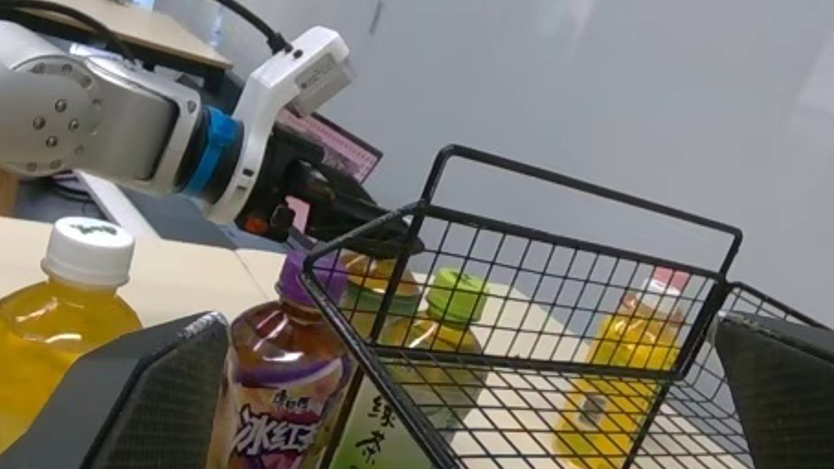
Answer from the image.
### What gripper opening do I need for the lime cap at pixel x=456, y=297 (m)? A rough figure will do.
0.03 meters

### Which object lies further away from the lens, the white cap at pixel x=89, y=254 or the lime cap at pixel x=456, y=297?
the lime cap

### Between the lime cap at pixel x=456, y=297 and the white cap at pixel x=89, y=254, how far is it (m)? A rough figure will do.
0.17 meters

